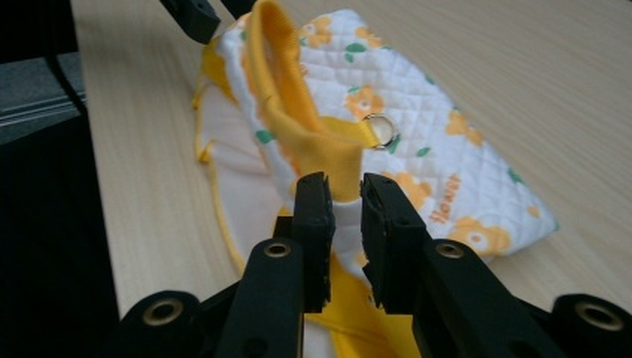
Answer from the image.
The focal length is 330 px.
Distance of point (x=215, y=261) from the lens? 0.167 meters.
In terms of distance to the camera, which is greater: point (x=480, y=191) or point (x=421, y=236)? Point (x=480, y=191).
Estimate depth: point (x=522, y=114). 0.254 meters.
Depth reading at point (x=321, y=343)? 0.140 meters.
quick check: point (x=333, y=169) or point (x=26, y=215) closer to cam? Point (x=333, y=169).
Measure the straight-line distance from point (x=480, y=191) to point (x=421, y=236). 0.112 meters.
